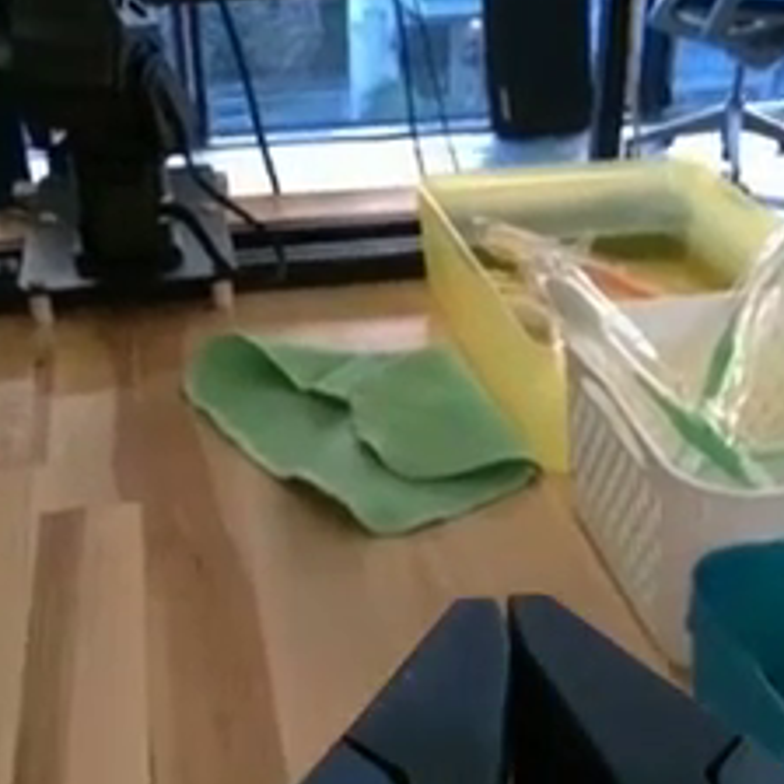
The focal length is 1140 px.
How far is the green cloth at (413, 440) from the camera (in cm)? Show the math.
Real span ≈ 14.5 cm
Edge pixels: (226, 430), (523, 447)
Span in the image = √((523 − 226)² + (447 − 430)²) = 297 px
Distance = focal length × real span / span in the image = 1140 × 14.5 / 297 = 55.7 cm
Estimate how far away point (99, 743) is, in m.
0.381
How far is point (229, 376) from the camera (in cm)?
59.6
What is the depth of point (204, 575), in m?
0.461
